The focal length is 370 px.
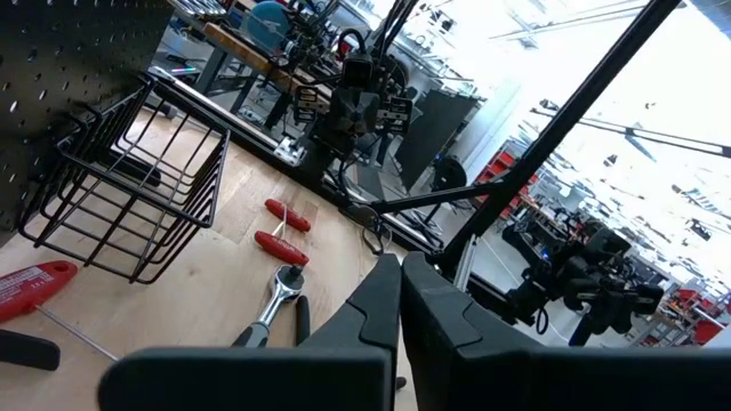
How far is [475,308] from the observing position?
7.1 cm

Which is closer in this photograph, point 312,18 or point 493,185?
point 493,185

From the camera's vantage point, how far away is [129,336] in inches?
10.07

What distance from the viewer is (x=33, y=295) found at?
0.749 ft

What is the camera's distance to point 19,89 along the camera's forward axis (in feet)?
0.579

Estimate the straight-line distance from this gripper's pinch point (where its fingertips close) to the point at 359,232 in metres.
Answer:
0.615

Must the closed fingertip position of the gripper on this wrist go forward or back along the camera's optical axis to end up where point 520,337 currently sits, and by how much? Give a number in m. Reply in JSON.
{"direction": "back", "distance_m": 0.048}

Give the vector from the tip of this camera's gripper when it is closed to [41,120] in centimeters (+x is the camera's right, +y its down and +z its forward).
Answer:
(-19.7, -7.0, 10.0)

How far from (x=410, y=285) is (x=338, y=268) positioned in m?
0.465

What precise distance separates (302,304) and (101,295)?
7.29 inches

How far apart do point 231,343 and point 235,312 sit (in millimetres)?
38

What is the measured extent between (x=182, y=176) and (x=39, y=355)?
30.1cm

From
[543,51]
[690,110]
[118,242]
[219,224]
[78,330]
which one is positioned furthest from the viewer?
[543,51]

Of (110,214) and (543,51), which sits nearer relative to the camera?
(110,214)

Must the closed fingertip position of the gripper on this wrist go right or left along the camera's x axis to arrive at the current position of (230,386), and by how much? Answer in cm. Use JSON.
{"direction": "left", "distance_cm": 2.3}

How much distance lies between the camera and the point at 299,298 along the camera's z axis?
1.339 feet

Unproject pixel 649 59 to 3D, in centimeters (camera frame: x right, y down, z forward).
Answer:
(281.4, -148.9, 365.4)

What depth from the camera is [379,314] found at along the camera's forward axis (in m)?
0.069

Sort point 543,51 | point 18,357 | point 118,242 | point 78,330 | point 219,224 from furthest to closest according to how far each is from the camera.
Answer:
1. point 543,51
2. point 219,224
3. point 118,242
4. point 78,330
5. point 18,357

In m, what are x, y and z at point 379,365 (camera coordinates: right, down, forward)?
(0.001, 0.015, 0.035)

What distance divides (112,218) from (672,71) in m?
4.702

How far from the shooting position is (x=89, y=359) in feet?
0.749

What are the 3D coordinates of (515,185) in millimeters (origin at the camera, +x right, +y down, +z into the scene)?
(299, -47, 748)

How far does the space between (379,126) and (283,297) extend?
0.331 meters

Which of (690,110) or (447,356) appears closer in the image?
(447,356)

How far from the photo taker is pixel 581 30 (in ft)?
13.813

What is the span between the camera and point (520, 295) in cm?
89.7
